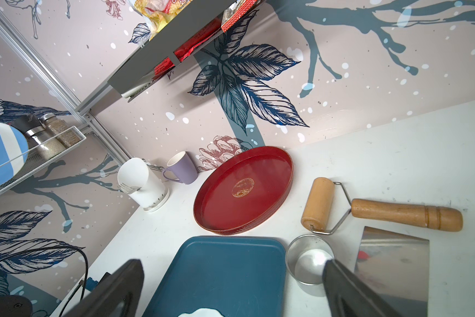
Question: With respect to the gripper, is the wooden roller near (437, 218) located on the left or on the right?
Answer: Right

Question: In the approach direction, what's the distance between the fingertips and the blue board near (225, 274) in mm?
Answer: Roughly 161mm

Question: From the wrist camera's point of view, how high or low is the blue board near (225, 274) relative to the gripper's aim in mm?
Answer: Down: 242mm

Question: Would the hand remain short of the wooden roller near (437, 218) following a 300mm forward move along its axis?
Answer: No

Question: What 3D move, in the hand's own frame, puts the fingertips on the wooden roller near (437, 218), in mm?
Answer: Right: 260mm; down: 76mm; forward: 121mm

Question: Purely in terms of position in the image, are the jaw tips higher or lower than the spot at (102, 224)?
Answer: Lower

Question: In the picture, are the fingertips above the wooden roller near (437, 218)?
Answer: No

